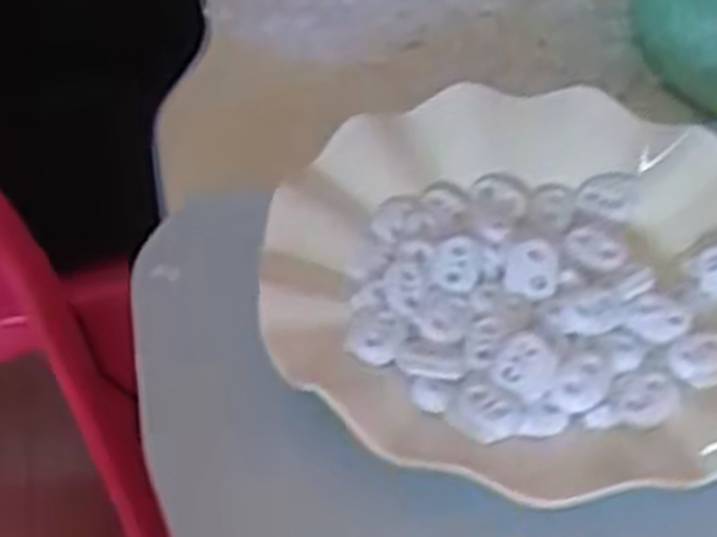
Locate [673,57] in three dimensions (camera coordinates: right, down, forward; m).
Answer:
(0.158, -0.106, 0.578)

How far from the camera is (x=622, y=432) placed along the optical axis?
35.6 cm

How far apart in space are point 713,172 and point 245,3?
0.379 m

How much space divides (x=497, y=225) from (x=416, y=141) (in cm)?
5.0

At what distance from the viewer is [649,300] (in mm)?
384

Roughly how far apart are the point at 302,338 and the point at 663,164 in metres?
0.159

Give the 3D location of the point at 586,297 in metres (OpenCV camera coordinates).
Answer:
(0.075, 0.009, 0.382)

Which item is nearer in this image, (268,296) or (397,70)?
(268,296)

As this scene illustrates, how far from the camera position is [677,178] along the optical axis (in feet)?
1.408

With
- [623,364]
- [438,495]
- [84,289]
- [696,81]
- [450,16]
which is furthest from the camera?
[84,289]

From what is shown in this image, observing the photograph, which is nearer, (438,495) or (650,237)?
(438,495)

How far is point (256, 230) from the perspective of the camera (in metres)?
0.387

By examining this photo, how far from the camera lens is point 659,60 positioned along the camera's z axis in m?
0.591

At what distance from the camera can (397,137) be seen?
43.9 cm

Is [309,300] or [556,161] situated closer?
[309,300]

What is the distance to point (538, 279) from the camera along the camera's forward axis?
1.289 feet

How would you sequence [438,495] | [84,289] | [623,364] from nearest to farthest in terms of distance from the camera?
[438,495] → [623,364] → [84,289]

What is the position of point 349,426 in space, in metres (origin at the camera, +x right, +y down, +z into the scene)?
(-0.003, 0.048, 0.351)

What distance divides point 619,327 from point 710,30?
223 millimetres

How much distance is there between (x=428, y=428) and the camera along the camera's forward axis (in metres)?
0.354

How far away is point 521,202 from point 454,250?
4.4 centimetres

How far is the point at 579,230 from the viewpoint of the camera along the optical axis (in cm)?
41.5

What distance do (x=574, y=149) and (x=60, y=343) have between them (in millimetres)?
526
